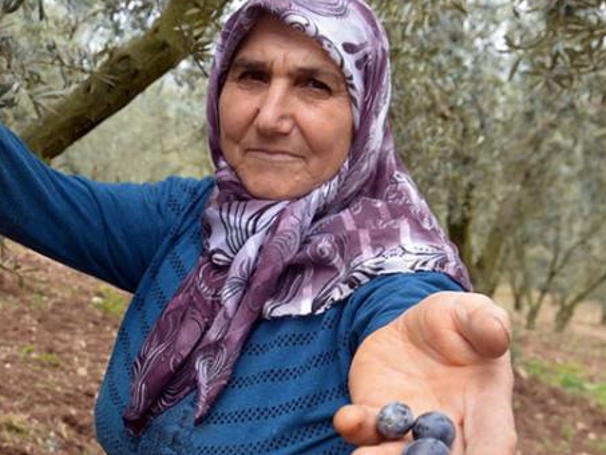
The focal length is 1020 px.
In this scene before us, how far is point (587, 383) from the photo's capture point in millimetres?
14581

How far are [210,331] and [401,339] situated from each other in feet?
1.92

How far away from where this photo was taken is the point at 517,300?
30.7 meters

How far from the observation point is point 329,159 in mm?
2083

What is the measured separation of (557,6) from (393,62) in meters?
1.06

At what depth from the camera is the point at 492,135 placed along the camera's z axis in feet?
37.0

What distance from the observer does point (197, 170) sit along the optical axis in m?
14.5

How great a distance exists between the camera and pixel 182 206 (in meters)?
2.29

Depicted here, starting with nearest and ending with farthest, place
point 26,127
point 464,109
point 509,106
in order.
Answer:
1. point 26,127
2. point 464,109
3. point 509,106

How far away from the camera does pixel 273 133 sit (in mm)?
2032

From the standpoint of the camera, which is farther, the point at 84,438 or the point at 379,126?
the point at 84,438

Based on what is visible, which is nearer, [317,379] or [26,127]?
[317,379]

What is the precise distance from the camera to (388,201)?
2033 mm

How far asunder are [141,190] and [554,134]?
953 cm

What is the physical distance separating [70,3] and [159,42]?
1.82 ft

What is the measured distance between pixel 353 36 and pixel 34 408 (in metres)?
4.16

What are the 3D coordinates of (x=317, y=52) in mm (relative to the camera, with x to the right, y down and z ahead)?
(29, -349, 2041)

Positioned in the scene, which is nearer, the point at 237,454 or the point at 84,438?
the point at 237,454

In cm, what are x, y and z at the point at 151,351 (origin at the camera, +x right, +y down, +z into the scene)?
(-30, 25, 203)

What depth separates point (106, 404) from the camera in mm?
2138

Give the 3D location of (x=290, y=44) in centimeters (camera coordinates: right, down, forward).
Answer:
(-2, -37, 205)

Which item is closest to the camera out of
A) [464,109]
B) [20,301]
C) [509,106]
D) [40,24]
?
[40,24]

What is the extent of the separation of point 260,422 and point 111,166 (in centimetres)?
1446
